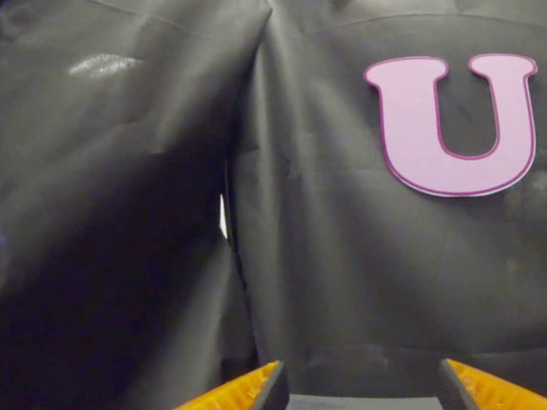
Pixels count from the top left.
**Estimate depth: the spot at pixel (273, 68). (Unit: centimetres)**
Estimated at 43.1 cm.

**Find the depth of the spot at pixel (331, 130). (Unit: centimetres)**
About 39.6 cm.

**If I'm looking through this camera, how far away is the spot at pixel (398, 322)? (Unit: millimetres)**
Its depth is about 331 mm.

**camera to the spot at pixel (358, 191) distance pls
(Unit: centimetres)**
It's about 37.4 cm away.

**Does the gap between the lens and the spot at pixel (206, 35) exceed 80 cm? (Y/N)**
N

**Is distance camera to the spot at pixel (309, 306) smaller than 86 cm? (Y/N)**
Y

